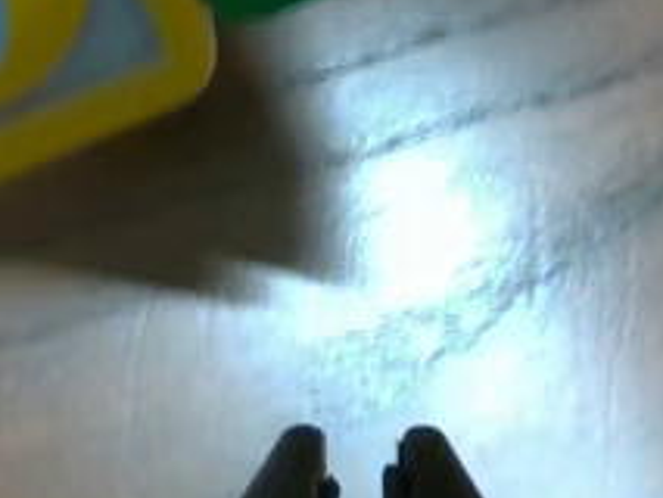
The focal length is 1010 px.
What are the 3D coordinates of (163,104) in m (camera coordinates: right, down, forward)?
(-0.011, -0.010, 0.066)

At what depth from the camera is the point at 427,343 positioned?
0.120 meters

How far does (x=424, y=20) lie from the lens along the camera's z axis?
0.098 meters

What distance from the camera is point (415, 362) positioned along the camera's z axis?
121 mm

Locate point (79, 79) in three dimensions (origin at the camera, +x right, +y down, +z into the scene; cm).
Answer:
(-1.6, -1.1, 6.4)

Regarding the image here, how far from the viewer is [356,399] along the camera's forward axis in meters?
0.123

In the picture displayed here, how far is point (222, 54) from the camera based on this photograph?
9.7 cm

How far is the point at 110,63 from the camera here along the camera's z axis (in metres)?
0.064

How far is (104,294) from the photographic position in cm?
10.8

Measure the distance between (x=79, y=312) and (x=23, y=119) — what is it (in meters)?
0.047

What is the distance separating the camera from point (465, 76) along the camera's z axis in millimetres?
103

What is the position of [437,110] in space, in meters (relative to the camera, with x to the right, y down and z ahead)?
(0.011, -0.014, 0.104)

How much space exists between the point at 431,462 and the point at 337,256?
29mm

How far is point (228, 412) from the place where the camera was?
120mm

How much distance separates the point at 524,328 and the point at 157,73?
0.227ft
